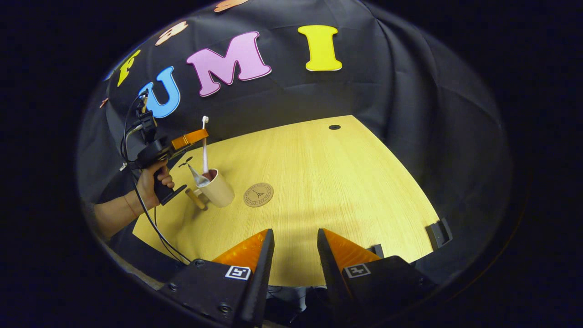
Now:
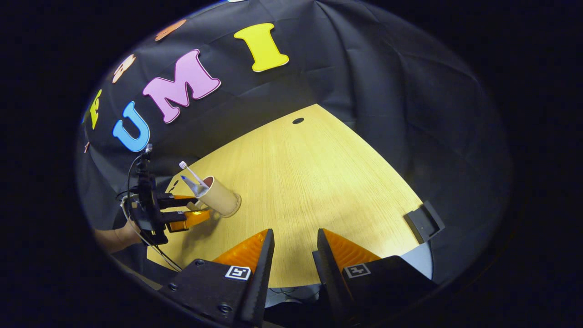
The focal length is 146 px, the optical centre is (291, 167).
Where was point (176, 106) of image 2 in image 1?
[218, 82]
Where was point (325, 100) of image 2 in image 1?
[361, 114]
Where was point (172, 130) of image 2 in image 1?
[205, 104]
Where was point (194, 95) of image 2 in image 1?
[240, 76]
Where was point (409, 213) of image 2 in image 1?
[430, 225]
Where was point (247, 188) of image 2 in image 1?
[278, 180]
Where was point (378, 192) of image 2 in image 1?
[406, 204]
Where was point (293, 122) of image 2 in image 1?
[329, 127]
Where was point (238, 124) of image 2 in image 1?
[273, 115]
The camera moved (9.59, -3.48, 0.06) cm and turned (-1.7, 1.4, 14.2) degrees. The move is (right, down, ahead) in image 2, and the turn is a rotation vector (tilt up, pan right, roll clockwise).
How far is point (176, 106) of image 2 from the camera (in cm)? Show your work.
Same point in image 1: (218, 82)
Lens distortion: too large to triangulate
Estimated depth ≈ 49.7 cm
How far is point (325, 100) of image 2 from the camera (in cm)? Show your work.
Same point in image 1: (361, 114)
Lens distortion: too large to triangulate
Estimated depth ≈ 69.4 cm
